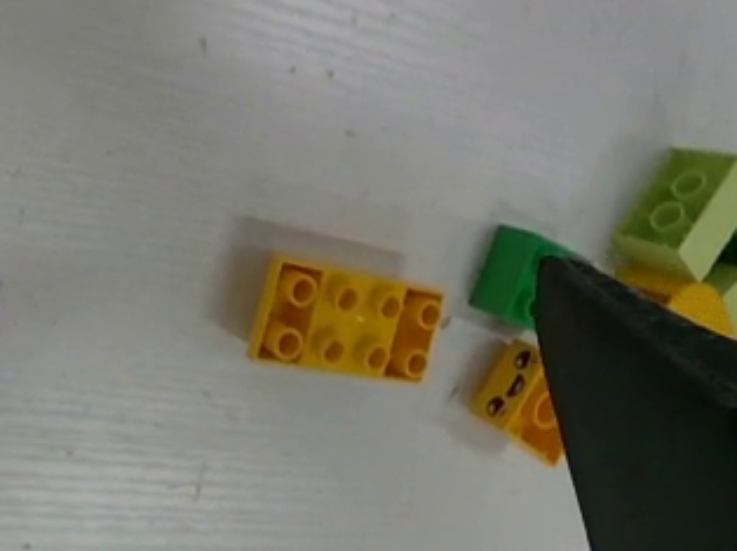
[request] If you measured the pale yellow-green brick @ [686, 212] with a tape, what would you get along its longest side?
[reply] 2.1 inches
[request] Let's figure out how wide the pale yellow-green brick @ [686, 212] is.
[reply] 1.4 inches
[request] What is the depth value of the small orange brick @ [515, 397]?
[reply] 12.4 inches
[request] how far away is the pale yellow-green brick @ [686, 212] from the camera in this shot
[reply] 13.4 inches
